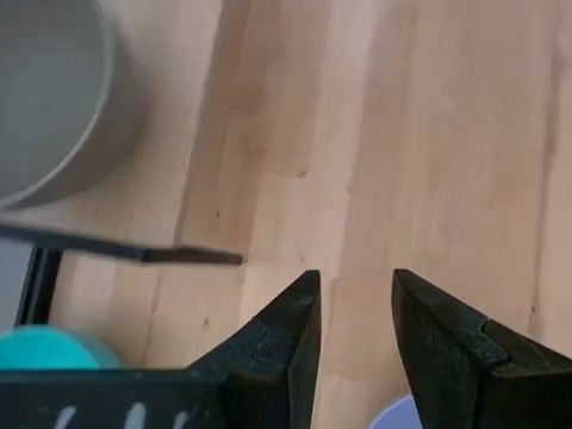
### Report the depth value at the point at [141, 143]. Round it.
Approximately 28 cm

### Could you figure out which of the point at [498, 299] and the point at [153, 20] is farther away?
The point at [498, 299]

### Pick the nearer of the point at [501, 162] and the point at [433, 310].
The point at [433, 310]

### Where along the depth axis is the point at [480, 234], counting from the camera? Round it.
Approximately 36 cm

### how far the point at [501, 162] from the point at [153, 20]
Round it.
Approximately 33 cm

